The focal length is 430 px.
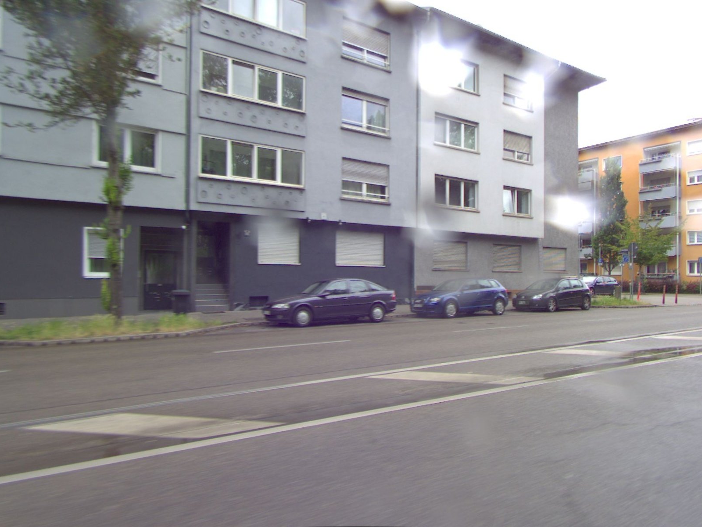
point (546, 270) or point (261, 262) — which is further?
point (546, 270)

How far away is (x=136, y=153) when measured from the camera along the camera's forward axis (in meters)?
14.9

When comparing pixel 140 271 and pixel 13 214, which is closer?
pixel 13 214

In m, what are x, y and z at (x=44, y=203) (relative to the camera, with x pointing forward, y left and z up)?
(13.27, 9.28, 1.74)

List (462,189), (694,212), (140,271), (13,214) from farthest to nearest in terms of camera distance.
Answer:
(694,212) > (462,189) > (140,271) > (13,214)

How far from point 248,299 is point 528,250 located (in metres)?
16.6

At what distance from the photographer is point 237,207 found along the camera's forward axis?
628 inches

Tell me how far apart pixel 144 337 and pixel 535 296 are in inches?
597

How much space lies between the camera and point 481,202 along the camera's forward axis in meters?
22.5

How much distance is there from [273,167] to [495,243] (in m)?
12.8

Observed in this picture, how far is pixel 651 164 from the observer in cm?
4216

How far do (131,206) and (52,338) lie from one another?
20.3ft

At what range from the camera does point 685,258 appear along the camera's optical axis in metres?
41.5

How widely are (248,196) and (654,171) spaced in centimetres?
4525

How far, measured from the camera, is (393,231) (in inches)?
794

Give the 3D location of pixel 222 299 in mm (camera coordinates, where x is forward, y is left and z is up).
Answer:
(16329, 4826, -1289)

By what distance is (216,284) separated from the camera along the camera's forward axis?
55.6 ft

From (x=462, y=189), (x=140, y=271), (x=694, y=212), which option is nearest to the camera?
(x=140, y=271)

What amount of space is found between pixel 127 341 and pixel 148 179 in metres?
6.87

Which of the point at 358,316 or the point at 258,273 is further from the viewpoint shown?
the point at 258,273

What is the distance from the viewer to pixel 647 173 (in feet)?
147

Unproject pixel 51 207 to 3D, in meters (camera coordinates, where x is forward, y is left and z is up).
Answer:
(13.37, 9.13, 1.64)

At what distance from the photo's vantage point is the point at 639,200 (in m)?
44.5
